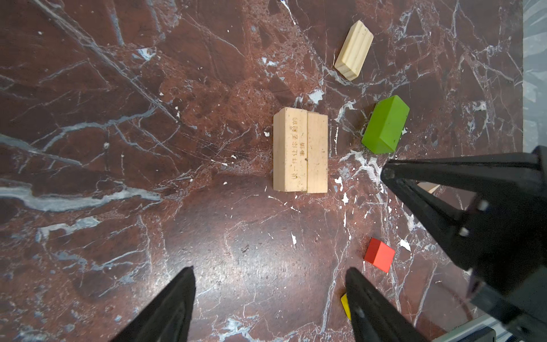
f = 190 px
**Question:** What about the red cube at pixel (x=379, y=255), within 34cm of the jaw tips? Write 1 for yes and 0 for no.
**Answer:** 1

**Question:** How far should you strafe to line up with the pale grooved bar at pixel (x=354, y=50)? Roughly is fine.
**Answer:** The lateral move that lines the hand up with the pale grooved bar at pixel (x=354, y=50) is 10cm right.

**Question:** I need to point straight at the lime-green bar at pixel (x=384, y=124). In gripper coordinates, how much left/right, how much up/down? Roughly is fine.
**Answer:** The in-plane displacement from the gripper axis to the lime-green bar at pixel (x=384, y=124) amounts to 14cm right and 3cm up.

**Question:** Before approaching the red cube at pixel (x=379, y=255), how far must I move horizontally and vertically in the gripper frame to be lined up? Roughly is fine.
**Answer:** In the gripper's frame, pointing the fingers straight at the red cube at pixel (x=379, y=255) calls for a shift of 14cm right and 11cm down.

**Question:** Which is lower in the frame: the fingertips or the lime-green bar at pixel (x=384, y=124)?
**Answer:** The fingertips are lower in the frame.

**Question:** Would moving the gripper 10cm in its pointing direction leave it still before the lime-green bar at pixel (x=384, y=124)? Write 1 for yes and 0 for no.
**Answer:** 1

